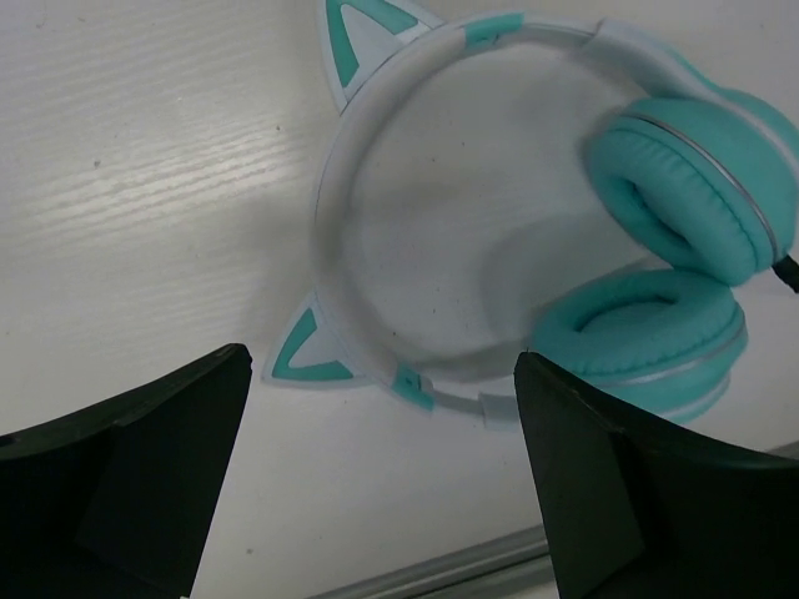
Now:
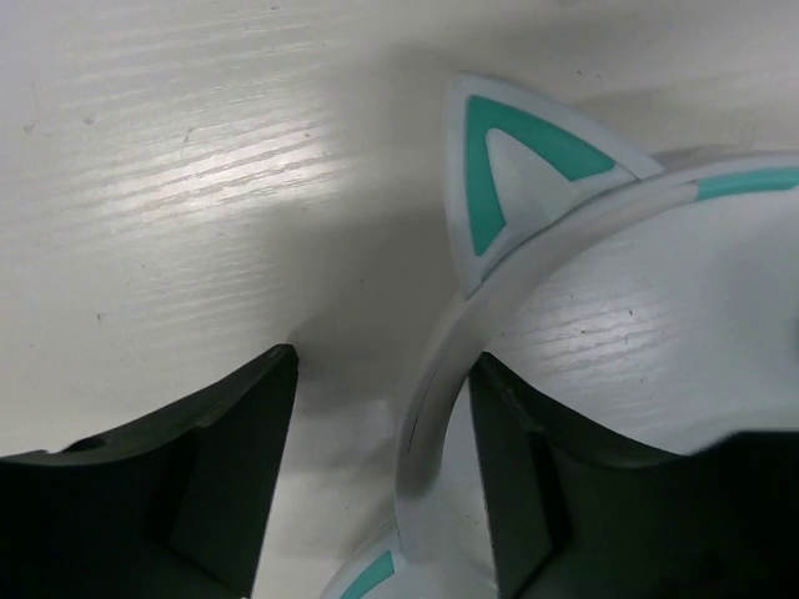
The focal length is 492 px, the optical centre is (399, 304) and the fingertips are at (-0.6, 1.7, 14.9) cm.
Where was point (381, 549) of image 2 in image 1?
[304, 306]
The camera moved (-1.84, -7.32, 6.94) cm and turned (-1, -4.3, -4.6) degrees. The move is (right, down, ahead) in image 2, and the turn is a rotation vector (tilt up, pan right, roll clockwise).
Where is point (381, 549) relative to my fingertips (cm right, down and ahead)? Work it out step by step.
Match in image 1: (304, 306)
Lens distortion: small
With the camera's turn undone = (304, 306) rotated by (1, 4.3, 4.6) degrees = (342, 291)
Shift in y = 291 - 549 = -258 px
Pixels from centre = 291 - 304 = -13 px
Depth = (focal length * move down - pixels from centre * move ahead) / shift = (492 * (-7.32) - (-13) * 6.94) / (-258) = (-3601.44 - (-90.22)) / (-258) = -3511.22 / (-258) = 13.6 cm
Right of the camera = (x - centre x) * depth / focal length = (381 - 399) * 13.6 / 492 = -0.5 cm
Down from the camera = (y - centre y) * depth / focal length = (549 - 304) * 13.6 / 492 = 6.8 cm
From the fingertips = (right, down, depth) - fingertips = (-0.5, 6.8, 13.6) - (-0.6, 1.7, 14.9) = (0.1, 5.1, -1.3) cm
Between the fingers? no
